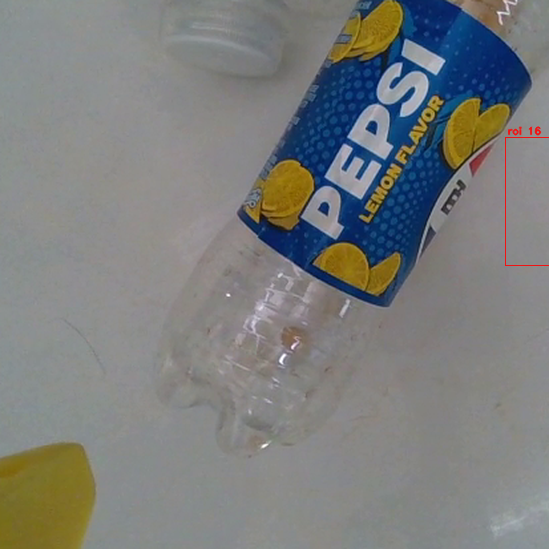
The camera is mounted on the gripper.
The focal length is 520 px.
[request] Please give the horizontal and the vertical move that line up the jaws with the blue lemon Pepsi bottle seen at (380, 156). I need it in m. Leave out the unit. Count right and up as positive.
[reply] 0.013, 0.041
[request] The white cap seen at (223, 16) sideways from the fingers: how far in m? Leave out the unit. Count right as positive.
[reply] -0.031
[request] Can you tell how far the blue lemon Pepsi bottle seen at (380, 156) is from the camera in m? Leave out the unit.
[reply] 0.135
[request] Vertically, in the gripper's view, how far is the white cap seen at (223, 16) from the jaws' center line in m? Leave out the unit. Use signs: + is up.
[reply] 0.074
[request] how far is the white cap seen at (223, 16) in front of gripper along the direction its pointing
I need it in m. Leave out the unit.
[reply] 0.101
